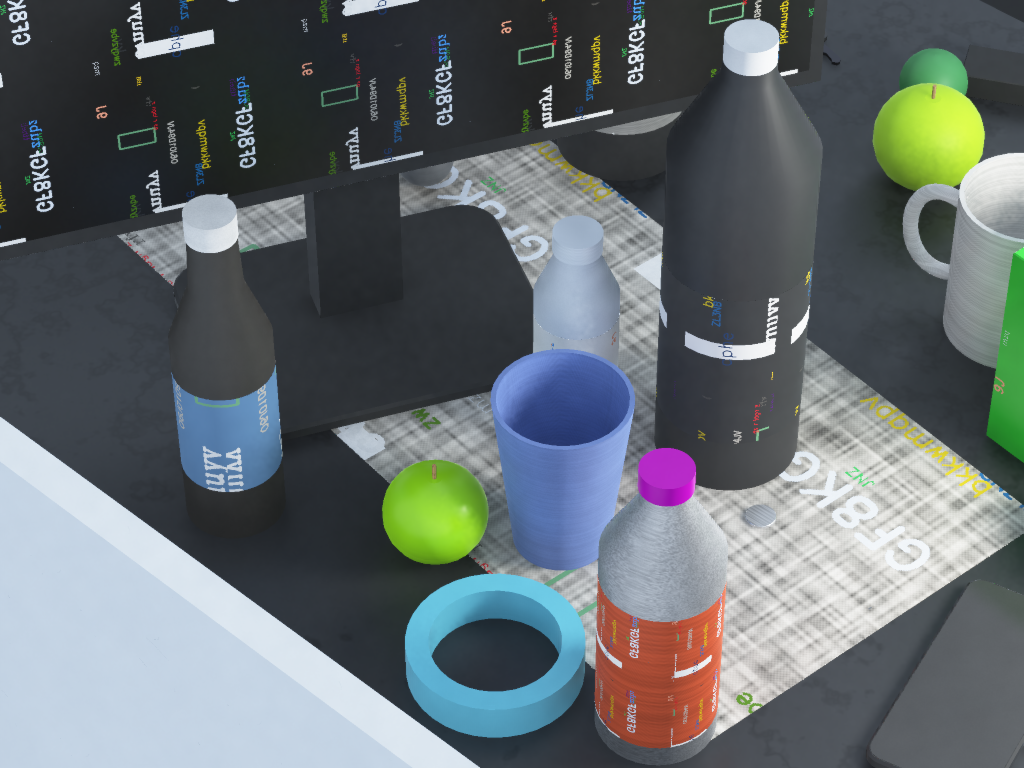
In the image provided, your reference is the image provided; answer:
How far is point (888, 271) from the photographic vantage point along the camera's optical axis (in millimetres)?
2013

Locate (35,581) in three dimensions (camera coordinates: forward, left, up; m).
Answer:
(1.531, 0.236, -0.098)

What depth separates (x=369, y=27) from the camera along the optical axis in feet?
5.934

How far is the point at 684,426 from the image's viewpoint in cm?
184.6

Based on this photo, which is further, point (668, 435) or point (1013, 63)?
point (1013, 63)

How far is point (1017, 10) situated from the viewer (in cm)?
345.8

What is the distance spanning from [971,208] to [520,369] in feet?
1.111

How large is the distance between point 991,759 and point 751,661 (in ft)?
0.493

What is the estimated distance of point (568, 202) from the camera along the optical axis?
2062 mm

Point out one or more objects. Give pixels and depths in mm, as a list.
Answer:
- bottle [737,268]: 1745 mm
- cup [561,479]: 1756 mm

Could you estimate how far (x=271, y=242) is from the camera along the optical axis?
80.08 inches

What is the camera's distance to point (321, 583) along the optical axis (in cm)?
181.6

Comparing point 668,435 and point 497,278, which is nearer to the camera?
point 668,435

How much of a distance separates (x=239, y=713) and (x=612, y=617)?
0.906 ft

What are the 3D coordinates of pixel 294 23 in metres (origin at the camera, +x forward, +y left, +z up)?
(1.789, 0.126, 0.209)

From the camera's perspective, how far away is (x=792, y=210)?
5.662 ft

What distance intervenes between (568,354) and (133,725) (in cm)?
38.5
